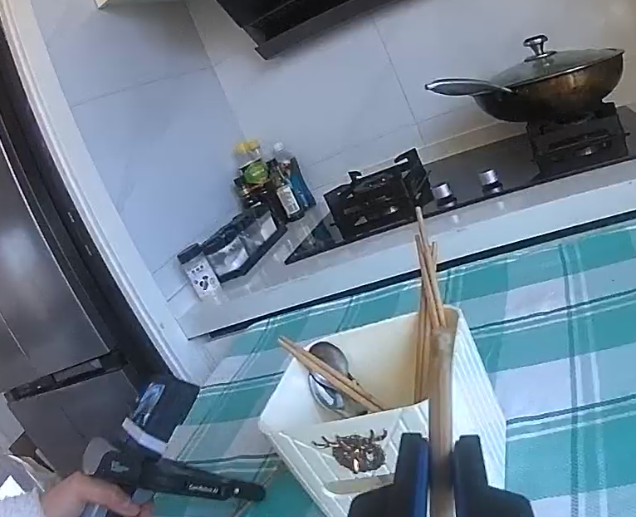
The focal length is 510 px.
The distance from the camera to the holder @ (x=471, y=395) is 0.35 m.
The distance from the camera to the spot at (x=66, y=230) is 0.97 m.
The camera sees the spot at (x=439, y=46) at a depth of 1.19 m.
